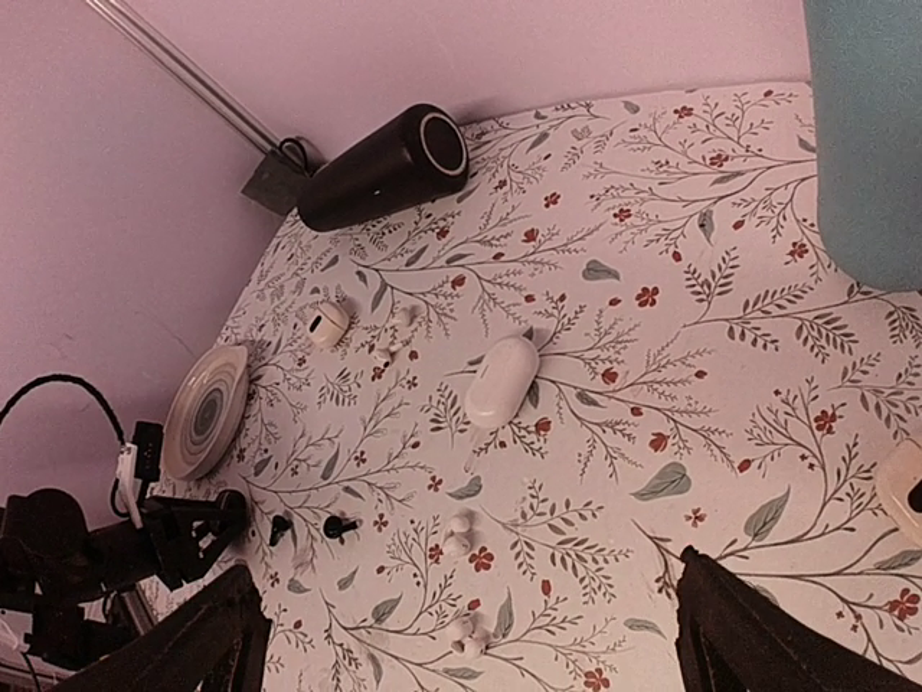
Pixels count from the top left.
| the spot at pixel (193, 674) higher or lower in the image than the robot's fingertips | lower |
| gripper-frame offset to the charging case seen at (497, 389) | right by 2.2 centimetres, then down by 7.5 centimetres, then forward by 21.2 centimetres |
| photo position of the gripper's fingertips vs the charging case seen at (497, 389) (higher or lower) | lower |
